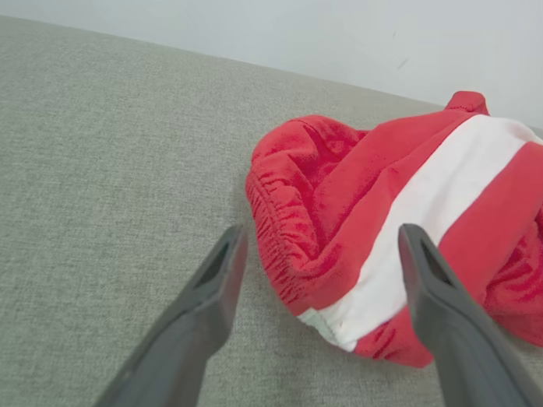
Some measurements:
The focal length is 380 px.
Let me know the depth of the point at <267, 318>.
162 mm
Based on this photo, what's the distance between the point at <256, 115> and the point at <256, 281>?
145 mm
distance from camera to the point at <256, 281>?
173 mm
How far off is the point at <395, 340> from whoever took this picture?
132 mm
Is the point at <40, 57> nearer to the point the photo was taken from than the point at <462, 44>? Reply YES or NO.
YES
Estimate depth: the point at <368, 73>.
570 mm
